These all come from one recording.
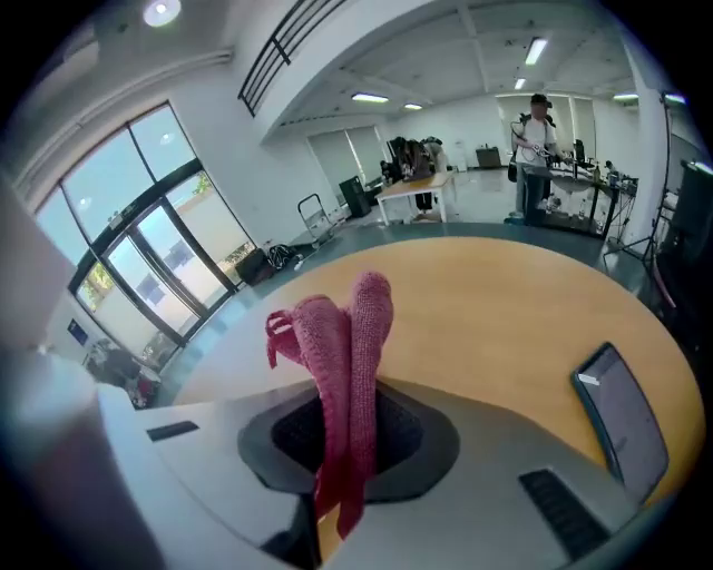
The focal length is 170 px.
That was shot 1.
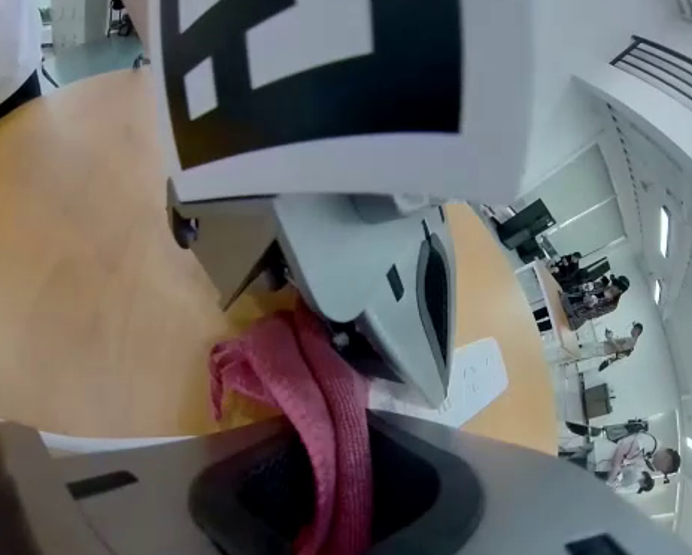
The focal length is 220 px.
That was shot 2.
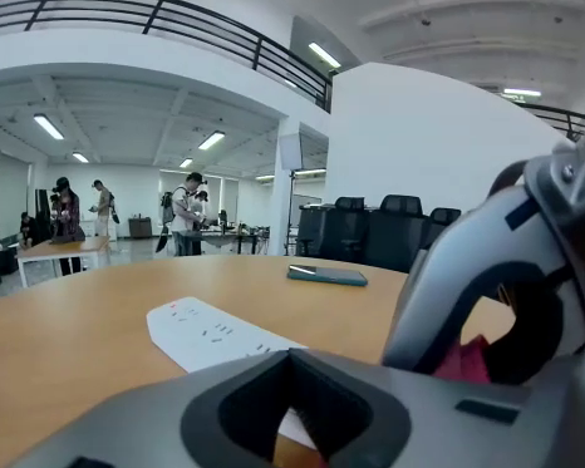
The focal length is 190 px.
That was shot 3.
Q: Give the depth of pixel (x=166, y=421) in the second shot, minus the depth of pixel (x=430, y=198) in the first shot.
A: -2.99 m.
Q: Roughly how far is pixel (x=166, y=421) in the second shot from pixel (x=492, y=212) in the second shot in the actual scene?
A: Approximately 4.71 m.
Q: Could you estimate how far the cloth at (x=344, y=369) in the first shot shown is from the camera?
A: Approximately 0.08 m.
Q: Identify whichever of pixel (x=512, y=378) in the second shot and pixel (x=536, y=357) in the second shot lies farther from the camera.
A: Pixel (x=536, y=357) in the second shot.
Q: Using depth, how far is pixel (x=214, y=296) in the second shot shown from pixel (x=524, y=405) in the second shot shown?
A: Approximately 0.39 m.
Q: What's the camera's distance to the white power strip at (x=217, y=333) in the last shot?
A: Approximately 0.14 m.
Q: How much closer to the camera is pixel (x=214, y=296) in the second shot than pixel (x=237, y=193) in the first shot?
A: 2.68 m.
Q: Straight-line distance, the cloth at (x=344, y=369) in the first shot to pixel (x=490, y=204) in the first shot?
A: Approximately 3.66 m.
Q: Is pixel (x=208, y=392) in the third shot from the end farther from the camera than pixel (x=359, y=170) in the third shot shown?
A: No.
